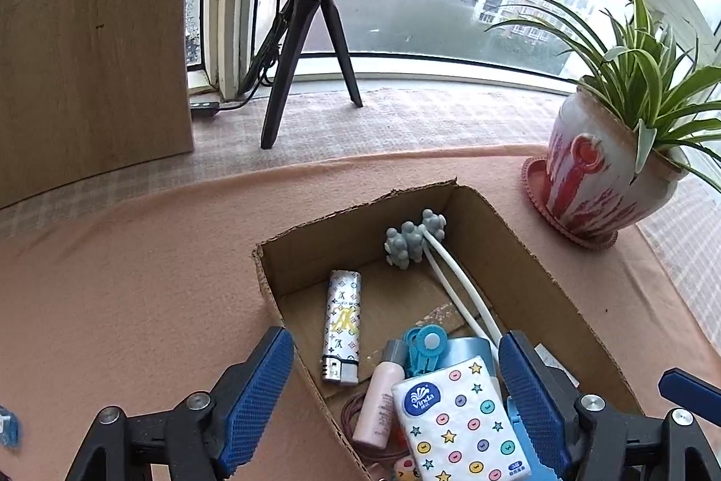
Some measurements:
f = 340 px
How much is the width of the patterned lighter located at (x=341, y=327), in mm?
About 22 mm.
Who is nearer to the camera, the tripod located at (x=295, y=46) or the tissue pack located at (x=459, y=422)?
The tissue pack.
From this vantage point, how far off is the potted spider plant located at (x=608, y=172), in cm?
About 26.3 cm.
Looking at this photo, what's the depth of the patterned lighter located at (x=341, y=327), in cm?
About 21.0 cm.
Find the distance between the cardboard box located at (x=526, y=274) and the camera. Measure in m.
About 0.235 m.
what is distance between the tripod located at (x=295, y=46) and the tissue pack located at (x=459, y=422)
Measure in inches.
About 12.9 in.
